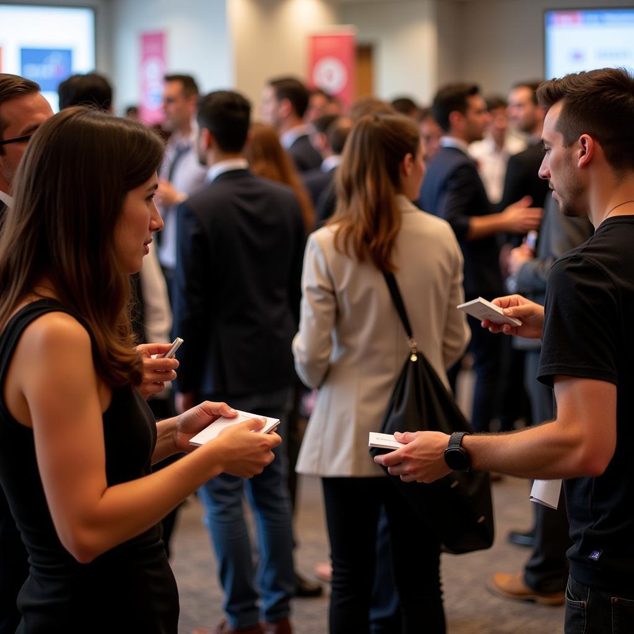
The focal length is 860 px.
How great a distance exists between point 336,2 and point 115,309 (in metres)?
10.3

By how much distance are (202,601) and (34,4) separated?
3895mm

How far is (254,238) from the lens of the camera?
3.01 meters

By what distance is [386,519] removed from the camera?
2.82 m

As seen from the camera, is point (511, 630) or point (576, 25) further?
point (576, 25)

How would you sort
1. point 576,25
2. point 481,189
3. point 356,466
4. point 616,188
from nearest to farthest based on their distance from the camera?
point 616,188, point 356,466, point 481,189, point 576,25

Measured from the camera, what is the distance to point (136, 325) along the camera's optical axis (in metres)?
3.14

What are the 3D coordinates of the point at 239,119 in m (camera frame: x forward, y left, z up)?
(3.06, 0.27, 0.71)

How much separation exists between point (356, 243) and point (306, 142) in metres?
3.24

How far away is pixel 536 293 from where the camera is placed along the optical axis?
3.13 metres

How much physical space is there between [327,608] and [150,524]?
2.11 m

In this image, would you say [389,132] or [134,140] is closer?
[134,140]

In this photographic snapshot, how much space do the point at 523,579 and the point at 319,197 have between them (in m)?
2.38

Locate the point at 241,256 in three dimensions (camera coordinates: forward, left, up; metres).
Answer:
(2.99, 0.26, 0.21)

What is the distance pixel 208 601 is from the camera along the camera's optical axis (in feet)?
10.9

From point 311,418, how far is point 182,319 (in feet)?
2.16

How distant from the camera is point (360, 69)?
11.7 meters

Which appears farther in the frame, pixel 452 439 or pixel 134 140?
pixel 452 439

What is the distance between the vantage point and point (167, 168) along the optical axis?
5.30 meters

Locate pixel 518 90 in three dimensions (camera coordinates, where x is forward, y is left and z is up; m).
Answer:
(5.85, -1.37, 1.54)

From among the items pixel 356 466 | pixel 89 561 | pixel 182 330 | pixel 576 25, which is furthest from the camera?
pixel 576 25

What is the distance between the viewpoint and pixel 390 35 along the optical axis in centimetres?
1120

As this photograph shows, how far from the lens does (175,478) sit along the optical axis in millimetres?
1369
